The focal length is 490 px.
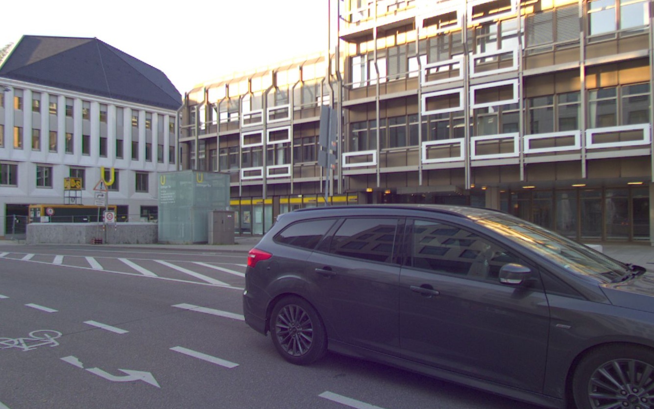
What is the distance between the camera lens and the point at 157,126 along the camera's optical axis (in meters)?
51.2

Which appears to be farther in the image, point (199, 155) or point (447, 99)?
point (199, 155)

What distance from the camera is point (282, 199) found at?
3674 centimetres

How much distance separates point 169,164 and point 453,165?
36.3 meters

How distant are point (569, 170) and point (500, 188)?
5.24 m

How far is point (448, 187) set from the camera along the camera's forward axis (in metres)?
27.5

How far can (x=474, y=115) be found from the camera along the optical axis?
1021 inches

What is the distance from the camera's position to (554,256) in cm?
344

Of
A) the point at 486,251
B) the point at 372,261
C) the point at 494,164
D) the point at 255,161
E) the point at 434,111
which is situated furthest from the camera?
the point at 255,161

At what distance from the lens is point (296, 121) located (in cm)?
3411

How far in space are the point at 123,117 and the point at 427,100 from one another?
33618 millimetres

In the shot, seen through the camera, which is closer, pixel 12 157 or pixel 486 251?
pixel 486 251

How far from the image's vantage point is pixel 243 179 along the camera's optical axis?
36.8 meters

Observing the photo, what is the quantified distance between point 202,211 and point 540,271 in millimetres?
25366

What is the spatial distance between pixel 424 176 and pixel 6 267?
66.7 feet

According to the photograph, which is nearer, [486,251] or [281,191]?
[486,251]

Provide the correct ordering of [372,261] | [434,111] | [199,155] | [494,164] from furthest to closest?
[199,155], [434,111], [494,164], [372,261]

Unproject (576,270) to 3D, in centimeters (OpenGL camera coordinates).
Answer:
(160, -41, -329)

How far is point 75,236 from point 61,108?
22.4 metres

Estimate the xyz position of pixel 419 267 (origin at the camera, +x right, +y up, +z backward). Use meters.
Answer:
(0.71, -0.47, -3.83)

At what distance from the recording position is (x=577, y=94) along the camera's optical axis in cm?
2399

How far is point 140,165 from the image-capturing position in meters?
49.5

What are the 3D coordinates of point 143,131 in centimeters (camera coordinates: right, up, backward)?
(-1915, 749, -4977)
